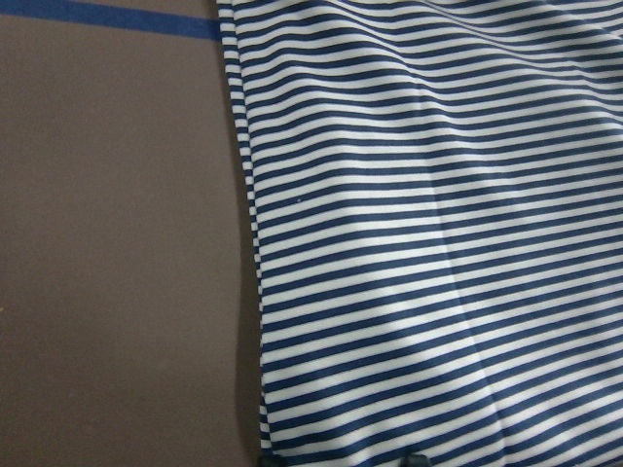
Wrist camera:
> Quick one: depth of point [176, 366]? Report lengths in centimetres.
That's 16.0 cm.
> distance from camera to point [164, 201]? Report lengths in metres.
Maybe 0.172 m.
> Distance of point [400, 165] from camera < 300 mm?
Yes
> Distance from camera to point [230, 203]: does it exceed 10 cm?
Yes
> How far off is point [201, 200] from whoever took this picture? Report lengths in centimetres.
Roughly 17.6 cm from the viewpoint.
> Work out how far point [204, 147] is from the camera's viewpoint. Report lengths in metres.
It's about 0.181 m away.
